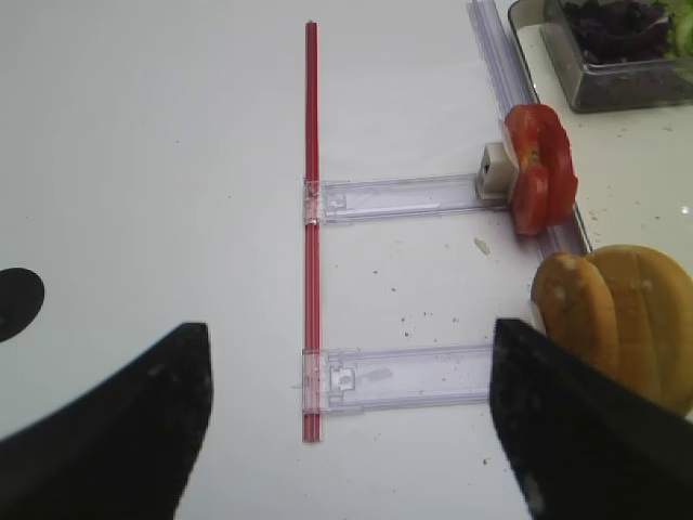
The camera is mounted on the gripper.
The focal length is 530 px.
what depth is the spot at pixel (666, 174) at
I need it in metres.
approximately 0.398 metres
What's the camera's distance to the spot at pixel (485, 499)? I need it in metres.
approximately 0.291 metres
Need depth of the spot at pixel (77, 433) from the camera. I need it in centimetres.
approximately 7.3 centimetres
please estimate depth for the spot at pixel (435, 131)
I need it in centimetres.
approximately 44.1 centimetres
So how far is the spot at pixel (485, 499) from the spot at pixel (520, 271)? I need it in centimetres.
approximately 14.7 centimetres
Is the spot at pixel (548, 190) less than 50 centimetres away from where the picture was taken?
yep
